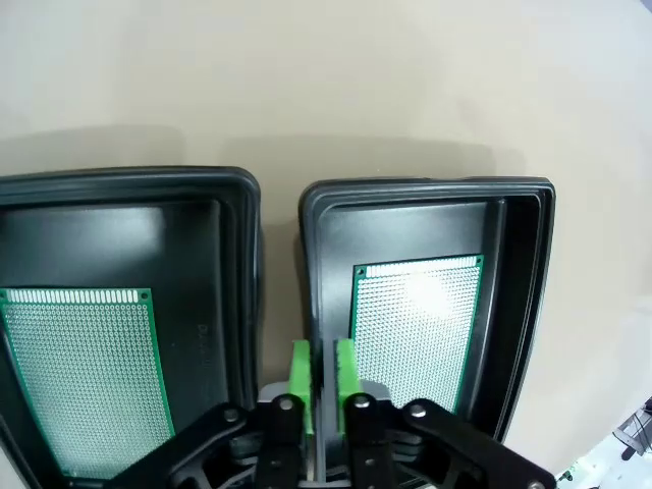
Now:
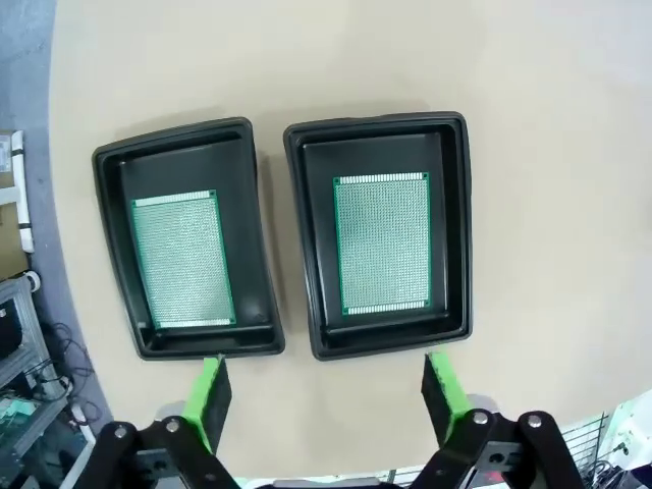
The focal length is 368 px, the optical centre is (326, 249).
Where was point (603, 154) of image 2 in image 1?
[630, 221]
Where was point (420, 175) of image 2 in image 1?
[473, 260]
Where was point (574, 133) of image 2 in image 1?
[614, 200]
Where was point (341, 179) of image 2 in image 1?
[369, 270]
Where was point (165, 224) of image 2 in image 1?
[63, 340]
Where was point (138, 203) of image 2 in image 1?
[12, 296]
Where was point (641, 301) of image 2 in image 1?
[628, 362]
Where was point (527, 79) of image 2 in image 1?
[586, 133]
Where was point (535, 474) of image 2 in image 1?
on the gripper
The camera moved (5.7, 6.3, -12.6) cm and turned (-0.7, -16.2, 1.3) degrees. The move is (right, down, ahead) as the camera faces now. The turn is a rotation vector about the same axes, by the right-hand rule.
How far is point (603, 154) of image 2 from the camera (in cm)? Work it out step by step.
Match in image 1: (630, 221)
Lens distortion: too large to triangulate
Estimated depth ≈ 29.5 cm
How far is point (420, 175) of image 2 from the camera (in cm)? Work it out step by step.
Match in image 1: (473, 260)
Lens distortion: too large to triangulate
Estimated depth ≈ 29.3 cm
